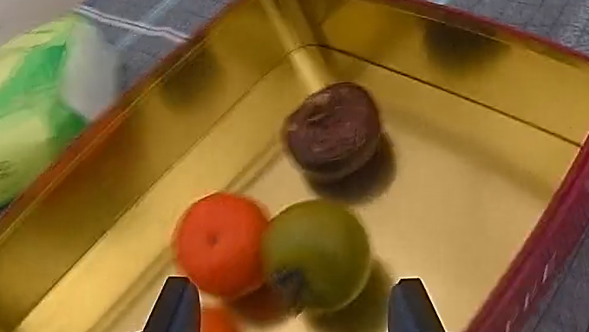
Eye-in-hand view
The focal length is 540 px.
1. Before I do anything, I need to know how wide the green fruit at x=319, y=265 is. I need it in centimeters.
approx. 3.5 cm
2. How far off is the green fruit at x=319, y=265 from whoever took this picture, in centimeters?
approx. 16.2 cm
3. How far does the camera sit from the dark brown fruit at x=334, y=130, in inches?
approx. 8.2 in
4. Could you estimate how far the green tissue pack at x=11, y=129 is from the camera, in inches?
approx. 10.6 in
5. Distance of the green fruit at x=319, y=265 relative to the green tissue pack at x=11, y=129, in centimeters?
approx. 20.1 cm
